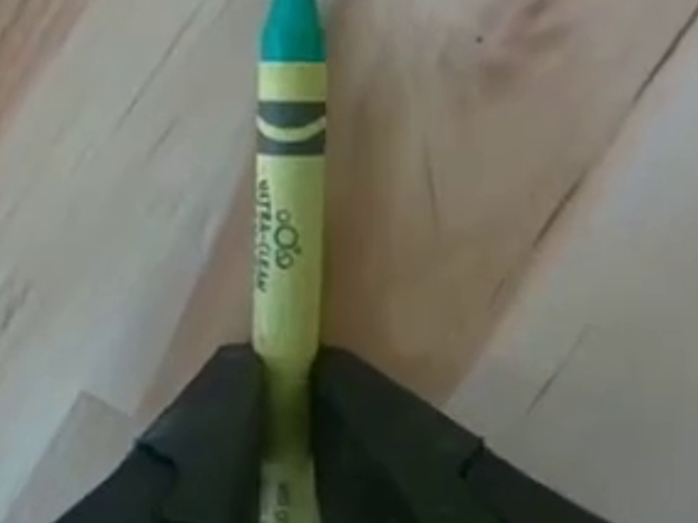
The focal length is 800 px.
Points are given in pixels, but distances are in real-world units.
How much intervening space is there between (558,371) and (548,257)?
0.050 feet

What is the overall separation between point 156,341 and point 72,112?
3.2cm

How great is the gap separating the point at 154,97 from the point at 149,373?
0.037 m

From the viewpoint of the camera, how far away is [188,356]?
0.345 ft

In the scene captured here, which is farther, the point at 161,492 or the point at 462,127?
the point at 462,127

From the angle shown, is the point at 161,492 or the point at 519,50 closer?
the point at 161,492

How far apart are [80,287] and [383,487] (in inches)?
2.02

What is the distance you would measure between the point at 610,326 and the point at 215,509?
0.065m

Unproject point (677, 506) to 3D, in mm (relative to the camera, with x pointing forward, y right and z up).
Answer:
(116, 43, -33)

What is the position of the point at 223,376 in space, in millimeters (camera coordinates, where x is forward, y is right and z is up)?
(91, -15, -13)

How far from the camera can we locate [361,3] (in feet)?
0.315

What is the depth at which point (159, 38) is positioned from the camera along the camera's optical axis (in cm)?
9.5

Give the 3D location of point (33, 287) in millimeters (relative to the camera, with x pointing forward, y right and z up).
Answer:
(101, -42, -4)

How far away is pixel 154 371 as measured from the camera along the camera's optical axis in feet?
0.345

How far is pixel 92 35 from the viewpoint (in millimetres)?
94

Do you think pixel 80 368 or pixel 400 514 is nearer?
pixel 400 514

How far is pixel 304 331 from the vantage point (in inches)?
3.81

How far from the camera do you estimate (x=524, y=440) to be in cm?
11.2

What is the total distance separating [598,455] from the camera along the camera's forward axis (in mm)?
113

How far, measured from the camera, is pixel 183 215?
0.100 metres

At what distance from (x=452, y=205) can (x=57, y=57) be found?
0.053 metres
